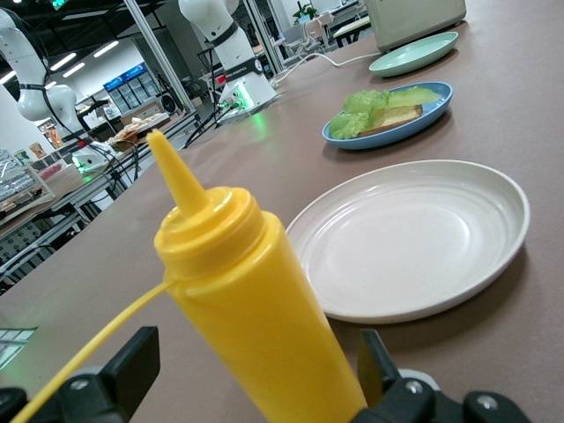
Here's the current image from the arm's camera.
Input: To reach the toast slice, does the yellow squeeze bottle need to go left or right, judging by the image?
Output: Right
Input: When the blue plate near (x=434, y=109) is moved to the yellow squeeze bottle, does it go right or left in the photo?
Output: Left
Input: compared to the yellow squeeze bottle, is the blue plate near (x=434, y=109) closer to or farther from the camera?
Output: Farther
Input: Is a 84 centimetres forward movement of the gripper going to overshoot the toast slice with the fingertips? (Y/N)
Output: Y
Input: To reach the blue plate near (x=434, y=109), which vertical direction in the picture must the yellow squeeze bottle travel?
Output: Up
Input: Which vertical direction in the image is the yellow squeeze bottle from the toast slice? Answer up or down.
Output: Down
